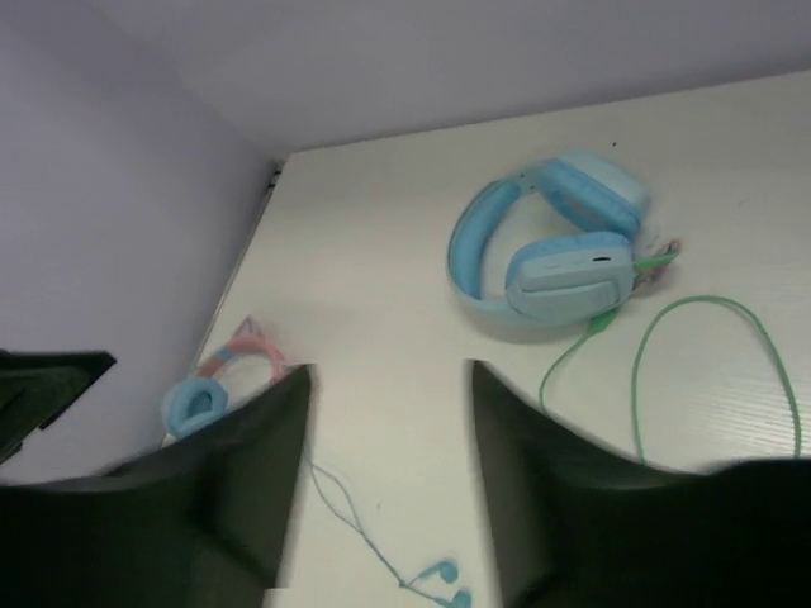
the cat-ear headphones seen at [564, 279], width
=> 20.0 cm.
